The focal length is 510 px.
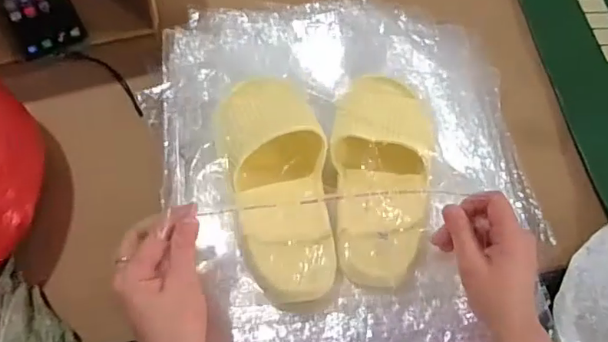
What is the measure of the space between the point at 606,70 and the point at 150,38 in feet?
1.913

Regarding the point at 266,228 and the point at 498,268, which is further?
the point at 266,228

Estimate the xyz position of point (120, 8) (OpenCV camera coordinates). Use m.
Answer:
(-0.218, -0.195, 0.666)

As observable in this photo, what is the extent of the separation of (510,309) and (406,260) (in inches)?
4.02

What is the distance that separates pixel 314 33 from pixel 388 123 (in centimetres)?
17.8

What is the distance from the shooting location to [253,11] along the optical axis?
661mm

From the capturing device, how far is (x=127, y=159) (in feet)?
2.436

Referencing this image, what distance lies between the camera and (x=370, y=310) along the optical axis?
1.530 ft

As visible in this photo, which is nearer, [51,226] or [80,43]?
[51,226]

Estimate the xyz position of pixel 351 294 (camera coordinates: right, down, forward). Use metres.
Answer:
(0.045, 0.116, 0.472)

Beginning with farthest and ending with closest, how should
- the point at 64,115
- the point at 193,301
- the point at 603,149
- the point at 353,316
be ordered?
the point at 64,115, the point at 603,149, the point at 353,316, the point at 193,301

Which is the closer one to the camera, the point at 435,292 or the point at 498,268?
the point at 498,268

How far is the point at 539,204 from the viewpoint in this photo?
1.836 feet

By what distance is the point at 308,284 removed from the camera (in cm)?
44.7

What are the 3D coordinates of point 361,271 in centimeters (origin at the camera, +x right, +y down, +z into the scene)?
(5.4, 9.4, 47.6)

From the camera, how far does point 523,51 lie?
2.225 ft

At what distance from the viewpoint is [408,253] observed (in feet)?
1.549

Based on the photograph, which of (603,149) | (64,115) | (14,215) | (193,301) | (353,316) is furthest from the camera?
(64,115)

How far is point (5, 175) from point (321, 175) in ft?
0.972

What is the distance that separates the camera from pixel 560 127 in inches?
23.75

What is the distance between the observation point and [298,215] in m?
0.486

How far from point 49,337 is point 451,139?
0.441 m

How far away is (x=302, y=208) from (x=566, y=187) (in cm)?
31.0
